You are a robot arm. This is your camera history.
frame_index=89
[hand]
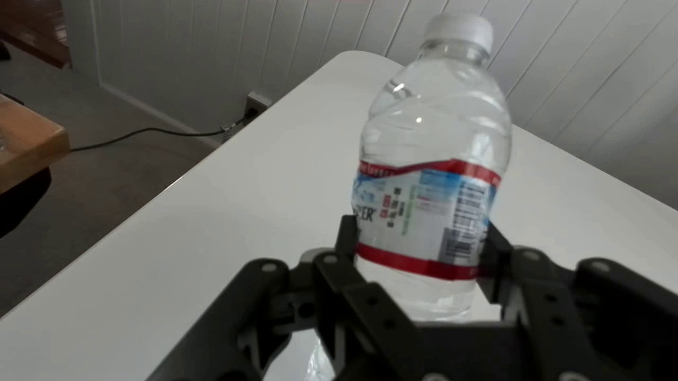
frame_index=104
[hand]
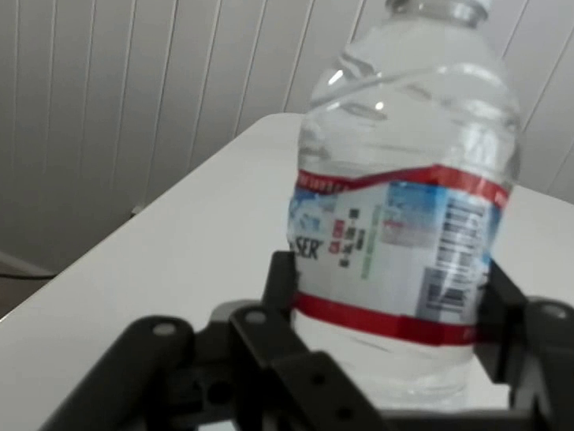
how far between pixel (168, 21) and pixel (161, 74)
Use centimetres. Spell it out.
Ten centimetres.
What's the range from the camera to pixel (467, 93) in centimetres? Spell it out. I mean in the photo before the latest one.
Fifteen centimetres.
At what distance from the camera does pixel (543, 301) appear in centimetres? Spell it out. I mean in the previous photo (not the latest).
Nine centimetres.
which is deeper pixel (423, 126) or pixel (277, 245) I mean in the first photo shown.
Pixel (277, 245).
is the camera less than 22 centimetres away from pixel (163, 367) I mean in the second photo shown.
Yes.
